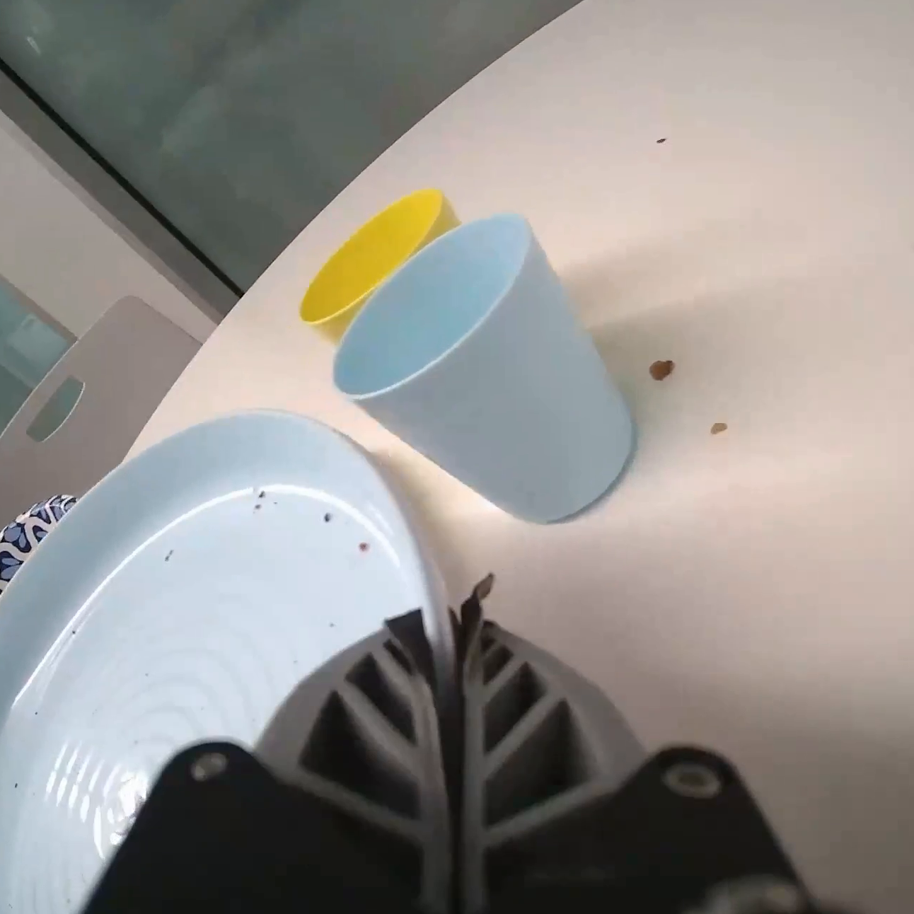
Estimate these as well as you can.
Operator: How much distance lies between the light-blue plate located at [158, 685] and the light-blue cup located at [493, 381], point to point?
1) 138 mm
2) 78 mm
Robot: 1)
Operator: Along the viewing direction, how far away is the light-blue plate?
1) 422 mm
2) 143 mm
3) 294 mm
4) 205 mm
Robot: 4)
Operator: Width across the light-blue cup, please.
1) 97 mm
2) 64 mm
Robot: 2)
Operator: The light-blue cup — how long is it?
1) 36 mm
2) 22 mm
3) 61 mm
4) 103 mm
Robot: 4)
